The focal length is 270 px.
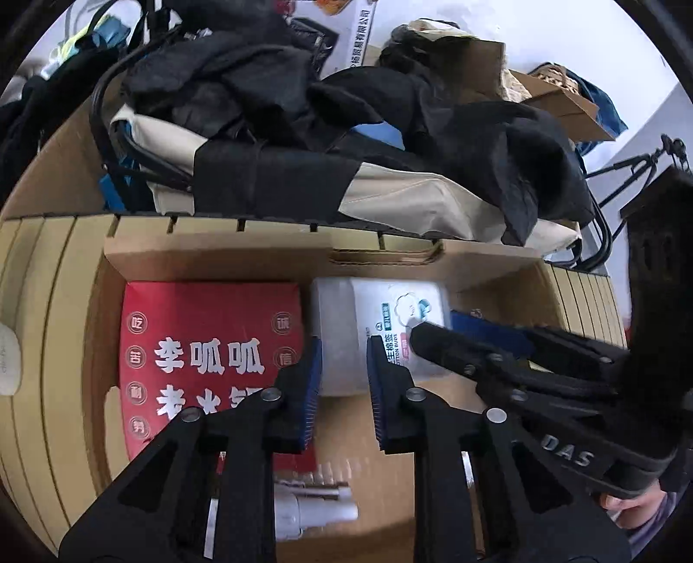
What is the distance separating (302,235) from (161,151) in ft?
0.764

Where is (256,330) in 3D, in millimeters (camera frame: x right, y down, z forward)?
(-45, 28, 130)

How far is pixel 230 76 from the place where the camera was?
8.14 inches

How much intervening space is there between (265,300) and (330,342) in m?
0.042

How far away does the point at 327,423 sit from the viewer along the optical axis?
0.150 m

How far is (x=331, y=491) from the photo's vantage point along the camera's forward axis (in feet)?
0.409

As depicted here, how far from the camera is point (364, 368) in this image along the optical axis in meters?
0.123

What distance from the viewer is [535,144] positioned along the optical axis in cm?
19.8

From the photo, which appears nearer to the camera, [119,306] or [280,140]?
[119,306]

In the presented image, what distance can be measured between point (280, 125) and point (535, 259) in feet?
0.848

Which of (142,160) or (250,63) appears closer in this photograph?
(250,63)

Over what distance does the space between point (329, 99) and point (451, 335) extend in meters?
0.268

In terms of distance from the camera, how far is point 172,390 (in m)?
0.104

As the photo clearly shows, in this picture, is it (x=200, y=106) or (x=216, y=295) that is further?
(x=200, y=106)

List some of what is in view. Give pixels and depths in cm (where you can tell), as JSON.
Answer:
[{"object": "open cardboard box", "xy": [276, 260], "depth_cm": 12.7}, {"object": "white tube", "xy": [315, 511]}, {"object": "red carton", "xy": [207, 347], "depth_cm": 11.9}, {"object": "white plastic cotton-bud box", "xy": [390, 321], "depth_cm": 13.7}, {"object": "beige bag", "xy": [411, 199], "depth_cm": 26.3}]

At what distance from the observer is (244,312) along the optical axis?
0.431 ft

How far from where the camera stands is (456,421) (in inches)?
2.53

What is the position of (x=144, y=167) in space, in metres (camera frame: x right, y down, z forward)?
(-0.233, -0.126, 0.229)
